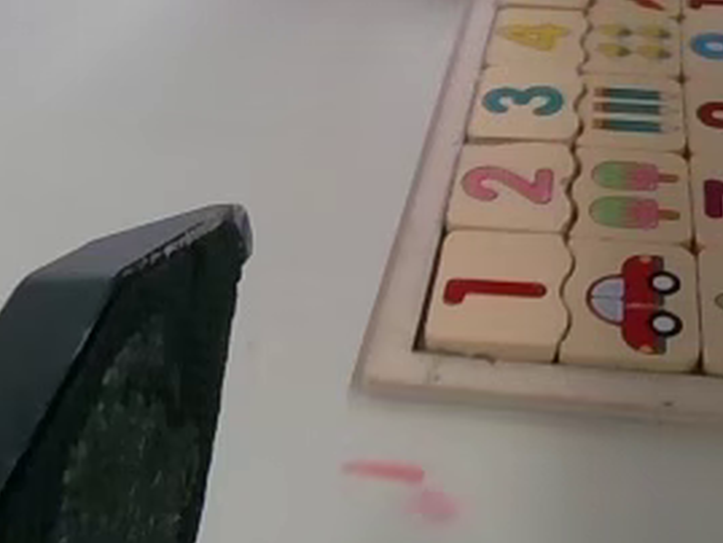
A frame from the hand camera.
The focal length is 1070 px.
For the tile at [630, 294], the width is 2.7 cm.
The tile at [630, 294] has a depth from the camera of 22.5 cm.
